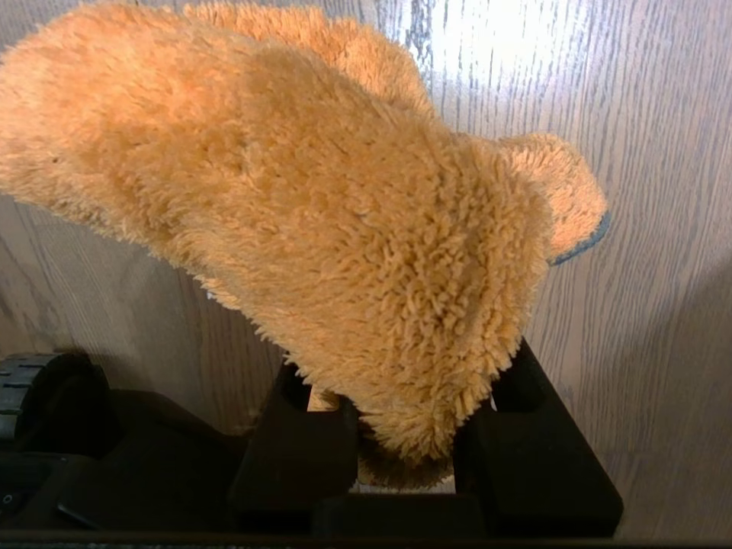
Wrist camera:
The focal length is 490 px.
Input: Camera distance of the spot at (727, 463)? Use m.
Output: About 0.584 m
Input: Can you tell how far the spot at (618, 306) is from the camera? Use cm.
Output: About 48.9 cm
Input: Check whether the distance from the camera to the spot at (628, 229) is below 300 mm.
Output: No
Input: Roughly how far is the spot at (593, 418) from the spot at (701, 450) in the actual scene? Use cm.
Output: About 14.6 cm
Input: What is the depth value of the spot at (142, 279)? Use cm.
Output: About 49.3 cm
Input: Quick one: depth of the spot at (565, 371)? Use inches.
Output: About 20.6 in
